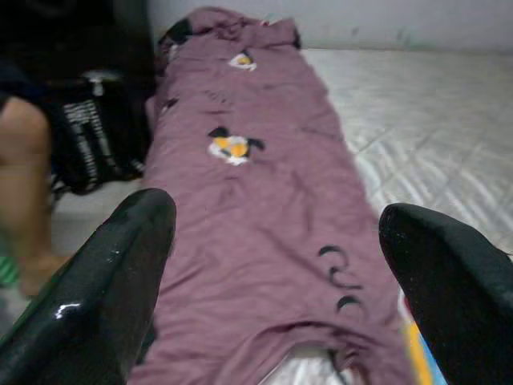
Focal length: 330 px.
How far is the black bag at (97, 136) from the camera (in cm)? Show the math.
Physical size ≈ 36.0 cm
Edges: (91, 80), (103, 183)
Size in pixels = sqrt((103 - 91)^2 + (183 - 80)^2) = 104 px
Distance from the camera = focal length * physical size / size in pixels = 330 * 36.0 / 104 = 114.2 cm
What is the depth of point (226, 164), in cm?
65.6
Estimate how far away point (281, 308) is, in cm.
40.6
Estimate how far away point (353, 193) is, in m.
0.585
